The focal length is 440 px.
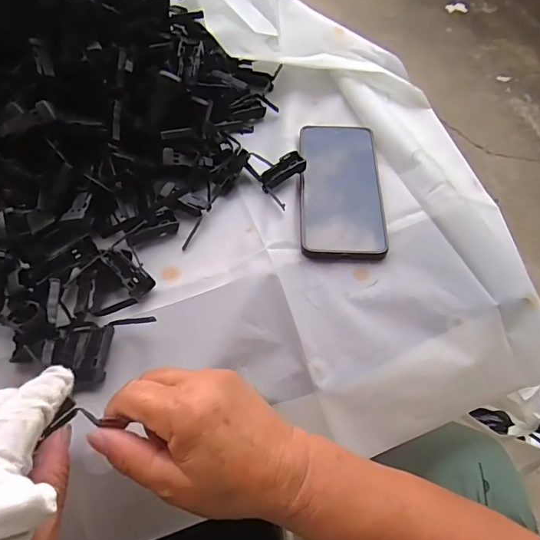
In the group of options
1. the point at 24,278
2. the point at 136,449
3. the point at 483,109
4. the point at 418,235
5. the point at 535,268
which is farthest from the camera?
the point at 483,109

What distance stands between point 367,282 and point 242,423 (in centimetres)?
18.2

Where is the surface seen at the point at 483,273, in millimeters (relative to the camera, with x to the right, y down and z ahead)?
(181, 3, 374)

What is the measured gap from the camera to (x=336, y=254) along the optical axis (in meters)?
0.397

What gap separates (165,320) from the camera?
0.354m

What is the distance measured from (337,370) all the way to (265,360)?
56 mm

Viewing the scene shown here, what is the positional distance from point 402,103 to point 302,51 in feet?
0.440

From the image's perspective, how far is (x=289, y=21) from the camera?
519mm

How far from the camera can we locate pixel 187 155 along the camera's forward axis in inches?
16.49

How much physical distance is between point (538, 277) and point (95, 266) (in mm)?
1057

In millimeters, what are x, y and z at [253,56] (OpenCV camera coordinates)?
(-19, -249, 519)

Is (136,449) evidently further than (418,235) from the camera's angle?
No

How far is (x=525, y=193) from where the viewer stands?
1188 millimetres

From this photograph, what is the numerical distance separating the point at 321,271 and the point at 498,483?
21.5 cm

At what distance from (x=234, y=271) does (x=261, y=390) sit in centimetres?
10.4

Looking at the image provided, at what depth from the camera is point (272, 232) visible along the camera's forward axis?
15.67 inches

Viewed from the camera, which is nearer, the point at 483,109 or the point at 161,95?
the point at 161,95

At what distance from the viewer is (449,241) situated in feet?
1.306

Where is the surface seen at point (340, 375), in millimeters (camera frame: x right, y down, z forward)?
(53, 80, 336)

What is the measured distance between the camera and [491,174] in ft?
4.234

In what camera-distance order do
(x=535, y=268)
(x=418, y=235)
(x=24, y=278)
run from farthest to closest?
(x=535, y=268) > (x=418, y=235) > (x=24, y=278)

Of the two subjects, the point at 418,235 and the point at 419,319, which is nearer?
the point at 419,319

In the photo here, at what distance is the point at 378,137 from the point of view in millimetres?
474
